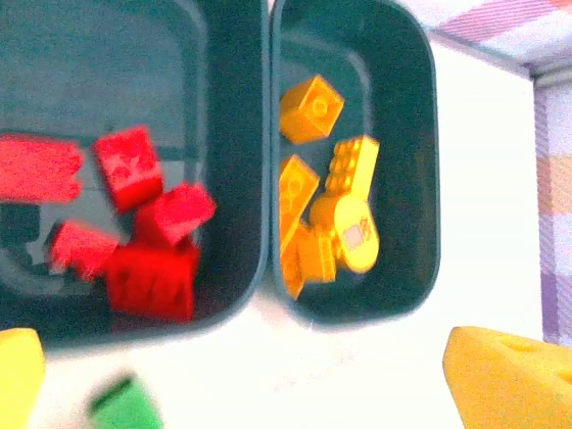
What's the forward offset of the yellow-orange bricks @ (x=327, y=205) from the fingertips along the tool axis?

21.8 centimeters

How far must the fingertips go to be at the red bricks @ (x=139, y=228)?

16.7 centimeters

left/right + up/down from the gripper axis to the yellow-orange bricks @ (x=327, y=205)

Right: 7.0 centimeters, down: 7.4 centimeters

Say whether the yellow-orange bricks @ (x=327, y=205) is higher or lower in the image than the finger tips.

Higher

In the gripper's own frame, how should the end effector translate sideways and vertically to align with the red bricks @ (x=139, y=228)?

Left: 6.2 centimeters, down: 5.3 centimeters

